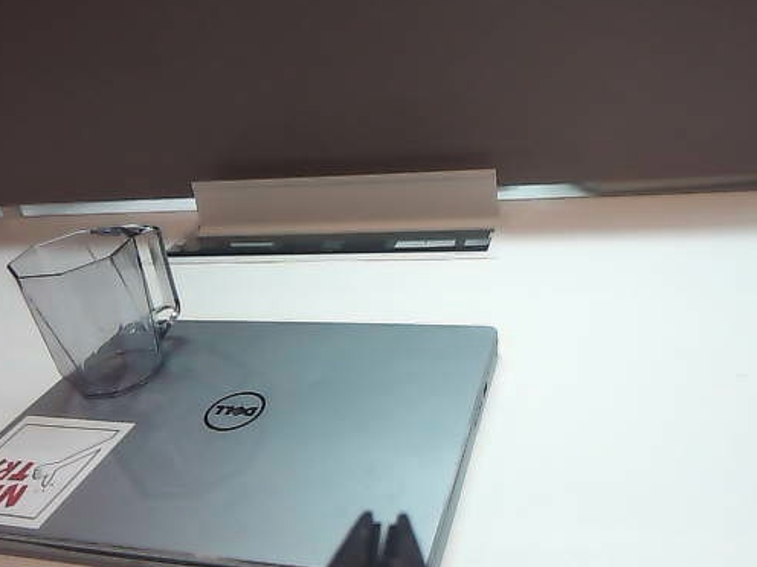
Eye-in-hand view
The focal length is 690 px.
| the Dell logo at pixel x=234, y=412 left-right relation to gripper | left |
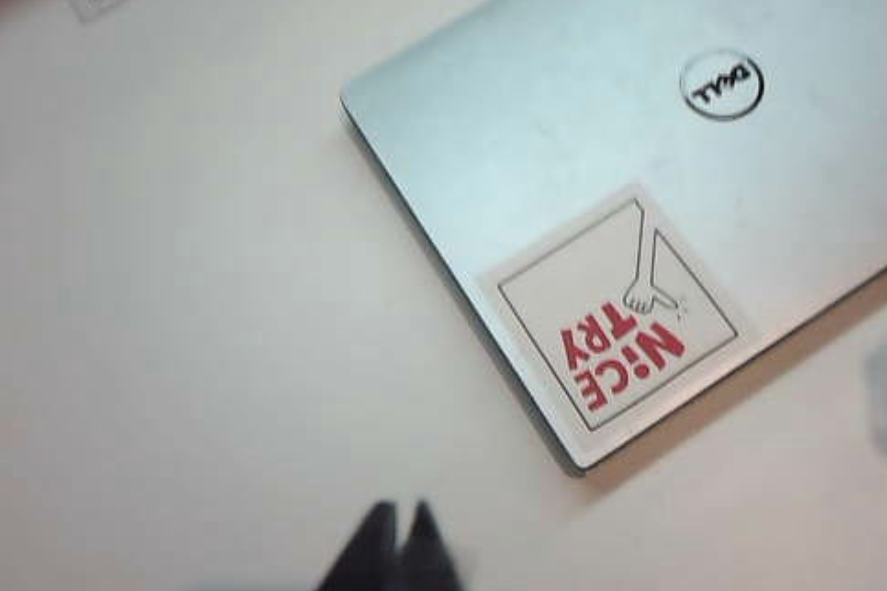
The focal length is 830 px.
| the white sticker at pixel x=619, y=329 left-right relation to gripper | right |
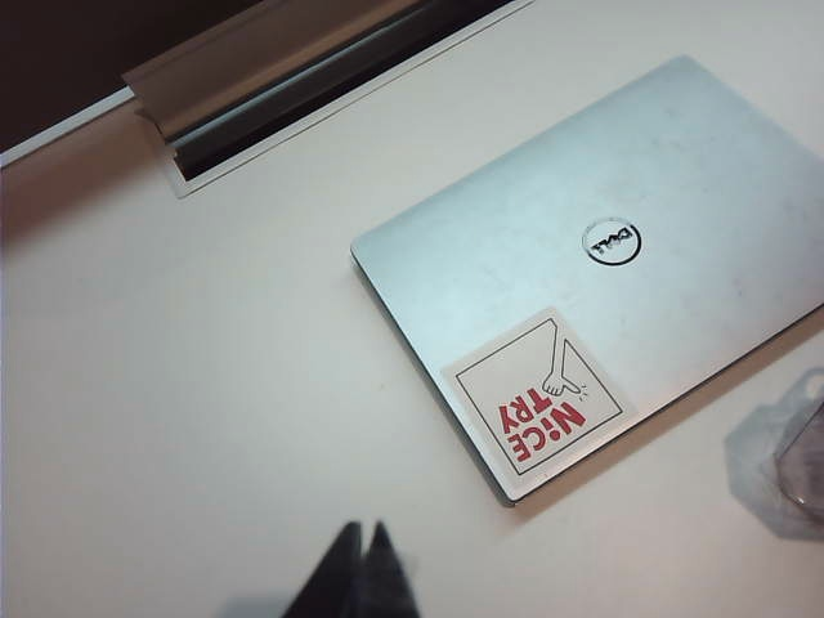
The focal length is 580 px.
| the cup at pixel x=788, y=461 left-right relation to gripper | right |
